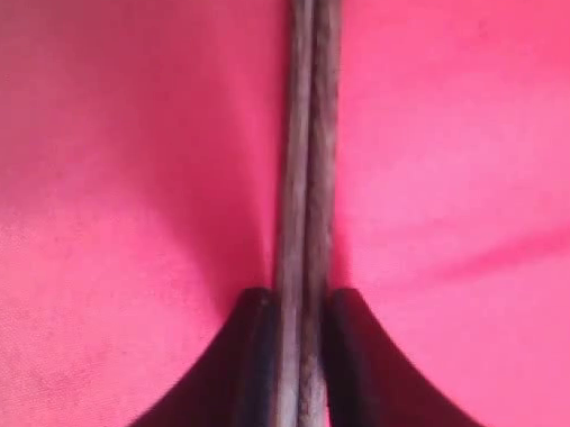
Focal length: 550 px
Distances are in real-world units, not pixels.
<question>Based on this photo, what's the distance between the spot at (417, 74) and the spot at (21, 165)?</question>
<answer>~8.3 cm</answer>
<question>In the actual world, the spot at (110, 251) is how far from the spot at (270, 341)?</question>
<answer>~3.8 cm</answer>
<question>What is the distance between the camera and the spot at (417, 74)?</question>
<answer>~11.7 cm</answer>
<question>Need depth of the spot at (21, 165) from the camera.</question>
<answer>~11.2 cm</answer>
